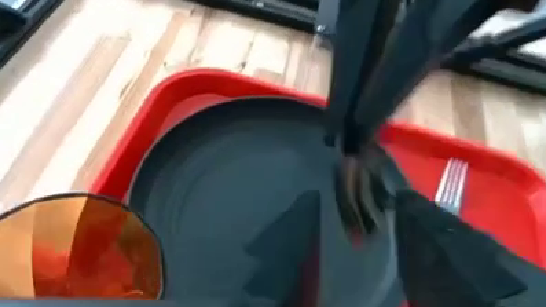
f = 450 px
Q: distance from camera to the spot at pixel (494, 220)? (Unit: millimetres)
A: It's 449mm away.
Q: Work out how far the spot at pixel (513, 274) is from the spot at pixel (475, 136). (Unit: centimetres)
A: Looks like 50.6cm.
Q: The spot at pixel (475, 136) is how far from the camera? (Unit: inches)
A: Maybe 20.5in.
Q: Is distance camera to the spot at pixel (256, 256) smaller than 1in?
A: no
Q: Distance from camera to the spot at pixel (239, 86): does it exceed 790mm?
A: no
